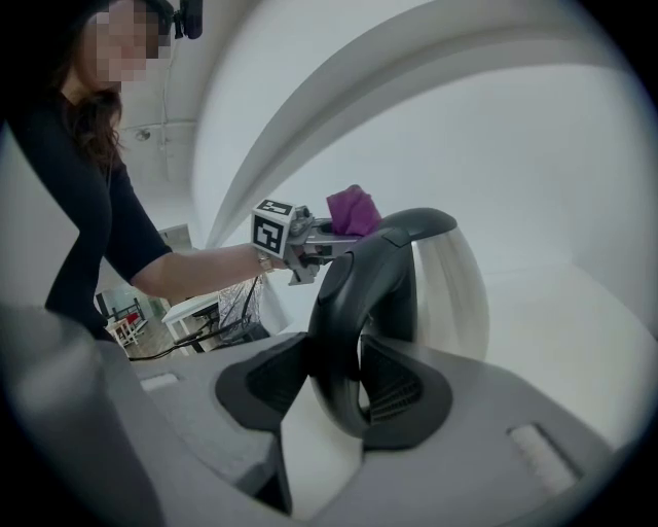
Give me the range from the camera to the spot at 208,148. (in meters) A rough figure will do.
0.96 meters.
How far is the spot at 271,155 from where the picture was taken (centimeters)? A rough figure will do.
67 centimeters.
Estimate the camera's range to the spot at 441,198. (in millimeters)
359 millimeters.
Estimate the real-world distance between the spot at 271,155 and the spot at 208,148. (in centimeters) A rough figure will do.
94 centimeters.
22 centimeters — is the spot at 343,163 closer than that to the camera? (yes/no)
No.
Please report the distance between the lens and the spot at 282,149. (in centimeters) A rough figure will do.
64 centimeters.
